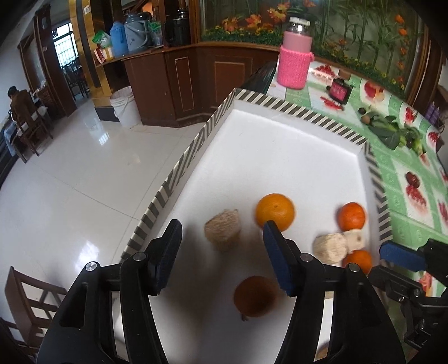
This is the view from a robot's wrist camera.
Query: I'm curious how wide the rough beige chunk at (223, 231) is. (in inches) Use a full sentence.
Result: Measured across, the rough beige chunk at (223, 231) comes to 1in.
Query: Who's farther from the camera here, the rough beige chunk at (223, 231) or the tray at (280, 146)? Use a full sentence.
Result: Comparing the rough beige chunk at (223, 231) with the tray at (280, 146), the object at greater depth is the tray.
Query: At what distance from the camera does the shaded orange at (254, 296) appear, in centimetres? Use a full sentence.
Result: From where the picture was taken, the shaded orange at (254, 296) is about 9cm away.
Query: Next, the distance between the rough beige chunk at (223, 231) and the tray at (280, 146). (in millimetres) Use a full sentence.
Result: Measured in 3D, the distance from the rough beige chunk at (223, 231) to the tray at (280, 146) is 138mm.
